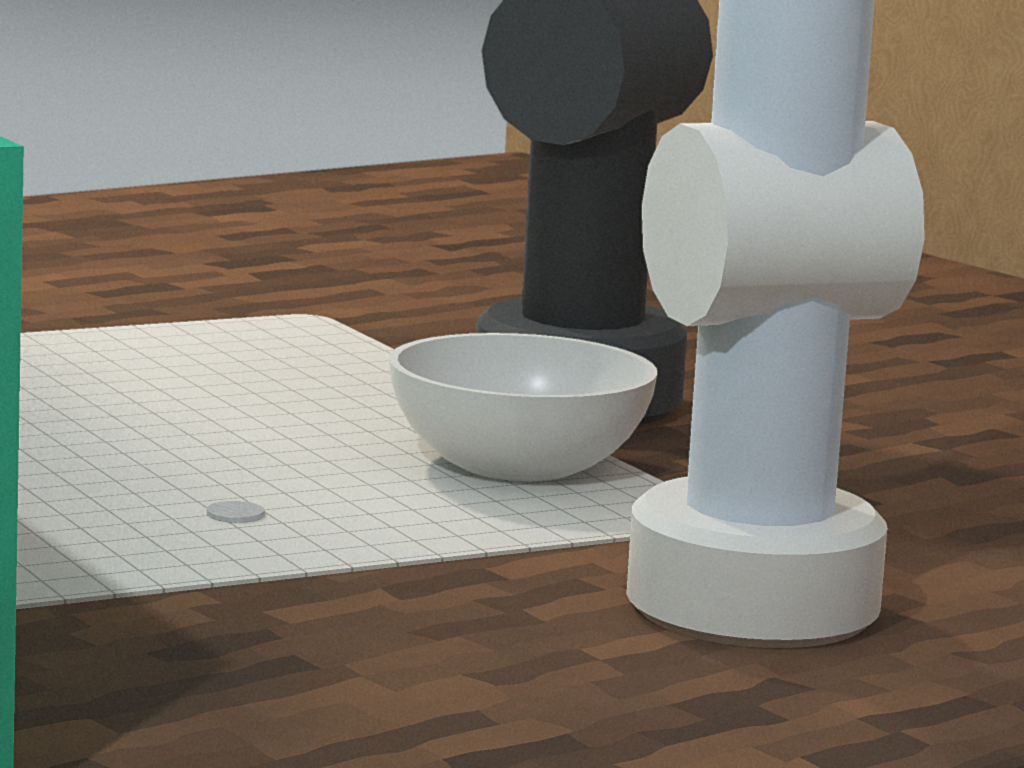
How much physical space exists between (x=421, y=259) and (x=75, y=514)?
1.536 ft

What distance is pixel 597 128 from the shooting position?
1196 mm

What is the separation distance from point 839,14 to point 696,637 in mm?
194

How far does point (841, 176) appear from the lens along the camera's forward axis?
965 millimetres

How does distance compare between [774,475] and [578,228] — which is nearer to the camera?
[774,475]

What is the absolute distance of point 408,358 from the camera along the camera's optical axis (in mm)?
1174

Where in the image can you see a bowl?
(521, 420)

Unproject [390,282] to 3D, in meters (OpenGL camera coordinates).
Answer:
(-0.055, 0.046, -1.468)

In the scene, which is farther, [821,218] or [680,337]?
[680,337]

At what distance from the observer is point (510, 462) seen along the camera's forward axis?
44.45 inches

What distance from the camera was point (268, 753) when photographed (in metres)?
0.872

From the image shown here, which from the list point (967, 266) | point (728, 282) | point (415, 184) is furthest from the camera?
point (415, 184)

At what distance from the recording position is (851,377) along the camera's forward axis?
1.335 metres

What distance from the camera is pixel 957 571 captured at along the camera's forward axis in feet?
3.518

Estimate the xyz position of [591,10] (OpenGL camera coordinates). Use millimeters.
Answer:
(29, 138, -1188)

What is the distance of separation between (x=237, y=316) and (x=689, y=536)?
446mm

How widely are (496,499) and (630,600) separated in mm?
125

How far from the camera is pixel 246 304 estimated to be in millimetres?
1408
